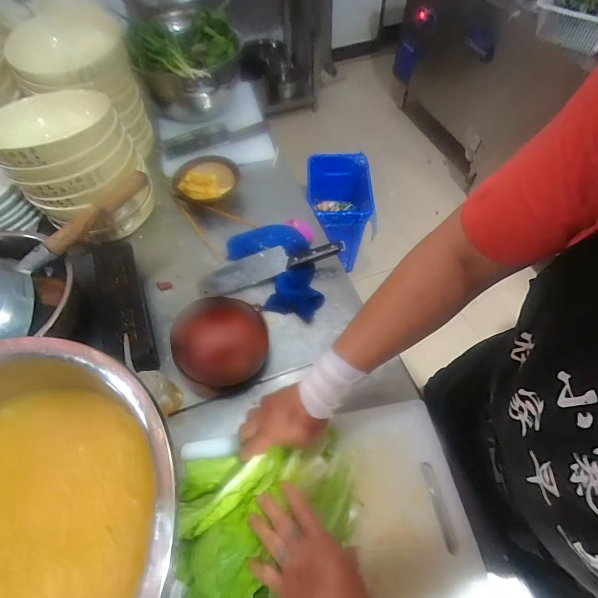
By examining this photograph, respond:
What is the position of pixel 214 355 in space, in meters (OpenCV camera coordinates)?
(-0.154, 0.103, 0.625)

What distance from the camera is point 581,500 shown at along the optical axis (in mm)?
239

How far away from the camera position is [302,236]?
762 millimetres

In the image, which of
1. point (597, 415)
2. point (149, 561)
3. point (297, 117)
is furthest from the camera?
point (297, 117)

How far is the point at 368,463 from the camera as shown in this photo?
525mm

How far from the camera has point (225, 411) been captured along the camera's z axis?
58.1 cm

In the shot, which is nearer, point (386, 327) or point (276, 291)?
point (386, 327)

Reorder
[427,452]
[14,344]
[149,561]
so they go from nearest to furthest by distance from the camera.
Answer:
[149,561] < [14,344] < [427,452]

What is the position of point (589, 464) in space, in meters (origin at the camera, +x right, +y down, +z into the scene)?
(0.197, 0.112, 0.232)

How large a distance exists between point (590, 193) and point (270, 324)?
20.49 inches

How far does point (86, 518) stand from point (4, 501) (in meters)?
0.108

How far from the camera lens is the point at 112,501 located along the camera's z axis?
41.8cm

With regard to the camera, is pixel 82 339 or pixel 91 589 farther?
pixel 82 339

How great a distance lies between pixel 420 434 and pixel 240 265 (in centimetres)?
46.5

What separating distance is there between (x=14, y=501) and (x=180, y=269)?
1.509ft

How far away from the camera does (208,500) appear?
1.501 ft

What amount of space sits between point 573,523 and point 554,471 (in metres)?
0.035

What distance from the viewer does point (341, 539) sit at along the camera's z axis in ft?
1.531

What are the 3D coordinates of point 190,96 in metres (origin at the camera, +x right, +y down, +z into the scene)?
(-0.299, -0.557, 0.946)

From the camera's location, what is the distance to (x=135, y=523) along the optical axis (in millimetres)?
409

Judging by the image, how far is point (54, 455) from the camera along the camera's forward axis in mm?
448

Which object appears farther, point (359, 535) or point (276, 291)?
point (276, 291)

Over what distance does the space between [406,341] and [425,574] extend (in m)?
0.314
